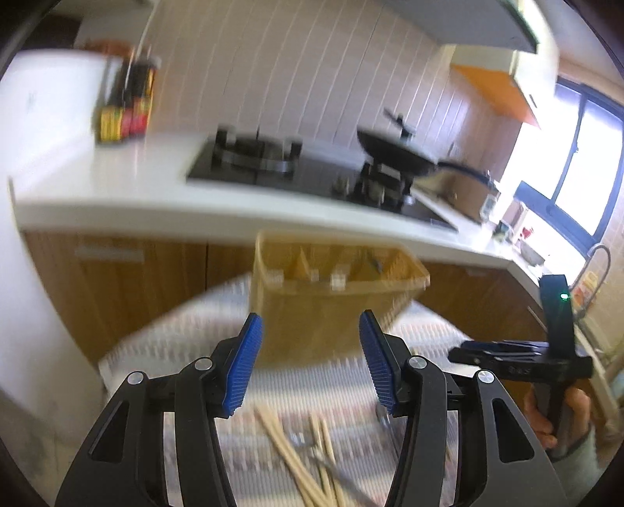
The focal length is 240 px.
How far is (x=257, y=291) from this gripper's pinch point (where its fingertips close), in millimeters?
85

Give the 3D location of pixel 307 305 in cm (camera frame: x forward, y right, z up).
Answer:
(19.5, -0.3, -3.8)

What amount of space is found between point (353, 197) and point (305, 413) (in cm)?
42.1

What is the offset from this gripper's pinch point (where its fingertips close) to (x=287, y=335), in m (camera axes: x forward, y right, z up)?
(0.091, -0.023, -0.039)

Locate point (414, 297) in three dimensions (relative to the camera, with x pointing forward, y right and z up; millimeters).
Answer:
(250, 115, -43)

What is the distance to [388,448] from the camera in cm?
21.0

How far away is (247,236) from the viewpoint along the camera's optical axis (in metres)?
0.331

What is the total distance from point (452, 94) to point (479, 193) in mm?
516

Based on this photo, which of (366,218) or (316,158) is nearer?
(366,218)

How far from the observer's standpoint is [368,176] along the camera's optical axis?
2.281ft

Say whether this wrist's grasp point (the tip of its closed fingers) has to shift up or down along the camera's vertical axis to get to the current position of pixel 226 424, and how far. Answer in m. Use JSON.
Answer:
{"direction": "down", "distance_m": 0.138}

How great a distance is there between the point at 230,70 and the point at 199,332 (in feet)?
2.620

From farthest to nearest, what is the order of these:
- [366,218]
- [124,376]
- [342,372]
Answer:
[366,218]
[342,372]
[124,376]

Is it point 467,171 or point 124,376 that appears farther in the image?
point 467,171

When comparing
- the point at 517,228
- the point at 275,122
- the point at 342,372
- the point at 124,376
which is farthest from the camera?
the point at 517,228

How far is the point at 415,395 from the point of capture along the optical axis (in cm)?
6.5

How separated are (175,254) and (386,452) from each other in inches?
15.54

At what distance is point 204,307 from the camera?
0.996 ft

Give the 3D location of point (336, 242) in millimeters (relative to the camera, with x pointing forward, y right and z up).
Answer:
(258, 27, 18)

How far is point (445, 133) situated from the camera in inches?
37.59

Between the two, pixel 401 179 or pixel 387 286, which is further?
pixel 401 179

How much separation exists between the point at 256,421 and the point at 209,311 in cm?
16.1

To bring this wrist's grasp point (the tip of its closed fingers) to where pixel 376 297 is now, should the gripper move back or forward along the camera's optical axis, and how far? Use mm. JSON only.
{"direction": "forward", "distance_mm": 86}

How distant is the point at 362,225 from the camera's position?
0.405 m

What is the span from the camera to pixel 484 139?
40.65 inches

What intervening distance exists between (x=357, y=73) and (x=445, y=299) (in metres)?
0.891

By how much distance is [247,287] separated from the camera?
36.1 cm
